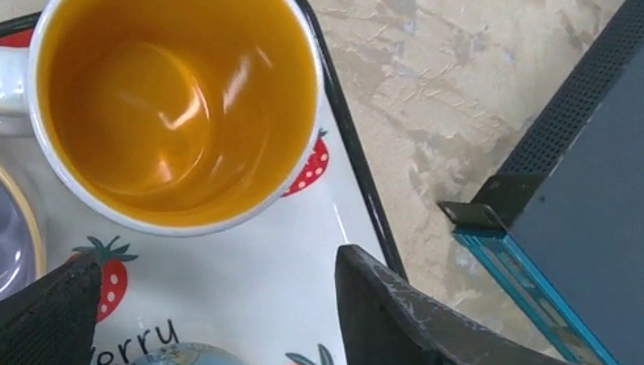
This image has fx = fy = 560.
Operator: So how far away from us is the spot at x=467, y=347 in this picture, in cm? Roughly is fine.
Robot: 8cm.
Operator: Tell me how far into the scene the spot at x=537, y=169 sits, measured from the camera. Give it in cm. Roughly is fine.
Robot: 34cm.
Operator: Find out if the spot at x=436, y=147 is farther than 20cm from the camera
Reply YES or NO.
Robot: YES.
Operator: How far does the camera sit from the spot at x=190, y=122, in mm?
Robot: 269mm.
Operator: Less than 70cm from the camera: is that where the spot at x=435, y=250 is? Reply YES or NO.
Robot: YES.
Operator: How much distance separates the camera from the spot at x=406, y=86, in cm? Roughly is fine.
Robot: 34cm.
